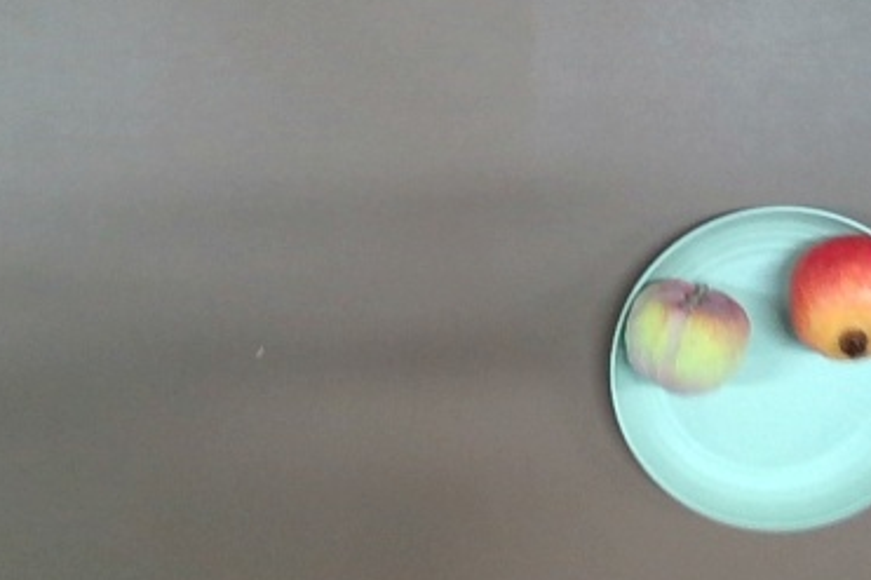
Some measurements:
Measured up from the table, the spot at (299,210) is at 0.0 centimeters.
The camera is 63.1 centimeters above the table.
